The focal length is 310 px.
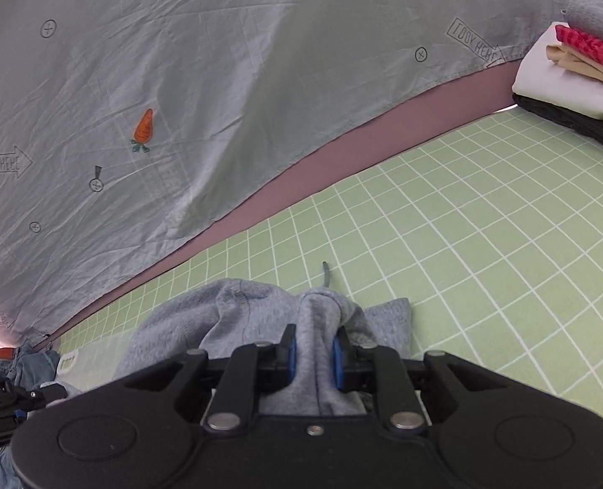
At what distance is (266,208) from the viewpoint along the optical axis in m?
0.501

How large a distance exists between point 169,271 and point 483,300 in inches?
19.47

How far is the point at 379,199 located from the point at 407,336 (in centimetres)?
22.7

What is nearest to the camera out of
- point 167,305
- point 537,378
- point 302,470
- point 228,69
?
point 302,470

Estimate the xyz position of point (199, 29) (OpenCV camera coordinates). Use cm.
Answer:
(-13.9, -28.3, 32.6)

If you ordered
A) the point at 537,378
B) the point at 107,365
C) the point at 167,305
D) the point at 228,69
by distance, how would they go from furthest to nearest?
the point at 107,365
the point at 228,69
the point at 167,305
the point at 537,378

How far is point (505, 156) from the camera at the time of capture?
14.11 inches

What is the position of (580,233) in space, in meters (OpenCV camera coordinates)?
(0.283, -0.014, 0.223)

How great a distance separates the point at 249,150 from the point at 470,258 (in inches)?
13.70

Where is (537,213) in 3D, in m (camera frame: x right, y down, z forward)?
(0.257, -0.036, 0.270)

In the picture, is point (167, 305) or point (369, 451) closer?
point (369, 451)

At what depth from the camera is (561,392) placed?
5.84 inches

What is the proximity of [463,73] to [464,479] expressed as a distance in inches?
22.80

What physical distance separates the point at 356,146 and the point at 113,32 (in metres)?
0.413

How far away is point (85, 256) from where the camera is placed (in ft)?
1.739

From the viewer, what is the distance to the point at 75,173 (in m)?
0.424

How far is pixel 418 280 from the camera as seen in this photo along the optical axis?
289 mm

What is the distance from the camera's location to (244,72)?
374 mm

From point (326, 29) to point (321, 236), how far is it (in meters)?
0.300

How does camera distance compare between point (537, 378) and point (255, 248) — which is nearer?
point (537, 378)

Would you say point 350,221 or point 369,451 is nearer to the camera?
point 369,451

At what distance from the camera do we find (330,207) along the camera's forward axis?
0.449 m

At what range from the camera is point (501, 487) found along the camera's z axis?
0.030 m
